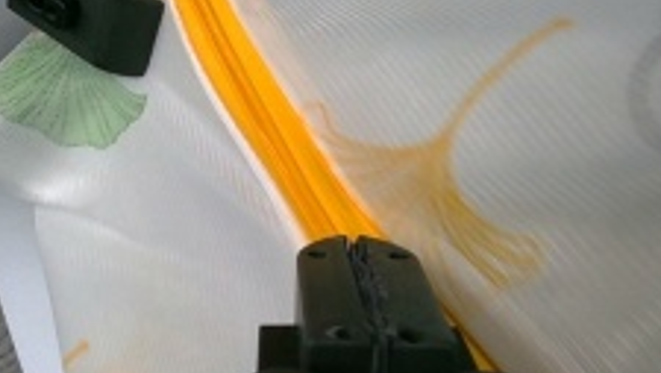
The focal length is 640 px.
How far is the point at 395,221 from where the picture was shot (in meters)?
0.162

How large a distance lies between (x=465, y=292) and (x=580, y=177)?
0.040m

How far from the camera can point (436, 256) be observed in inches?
6.07

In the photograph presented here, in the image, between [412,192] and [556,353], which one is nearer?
[556,353]

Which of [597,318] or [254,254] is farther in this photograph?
[254,254]

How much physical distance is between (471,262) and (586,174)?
0.115ft

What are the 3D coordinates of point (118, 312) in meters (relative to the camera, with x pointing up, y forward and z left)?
(-0.038, 0.188, 0.064)

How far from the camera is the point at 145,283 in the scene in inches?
7.43

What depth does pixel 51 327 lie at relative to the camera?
8.73 inches

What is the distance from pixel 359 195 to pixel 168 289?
65 millimetres

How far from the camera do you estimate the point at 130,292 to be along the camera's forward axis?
0.620ft

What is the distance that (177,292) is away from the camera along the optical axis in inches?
7.28

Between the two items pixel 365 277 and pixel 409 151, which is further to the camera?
pixel 409 151

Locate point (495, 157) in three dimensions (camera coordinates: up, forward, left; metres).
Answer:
(0.007, 0.168, -0.042)

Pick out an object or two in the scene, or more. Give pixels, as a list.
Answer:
- orange zipper (254, 95)

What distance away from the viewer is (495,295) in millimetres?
146

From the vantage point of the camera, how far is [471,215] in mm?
161

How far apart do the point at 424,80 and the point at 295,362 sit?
0.375 ft
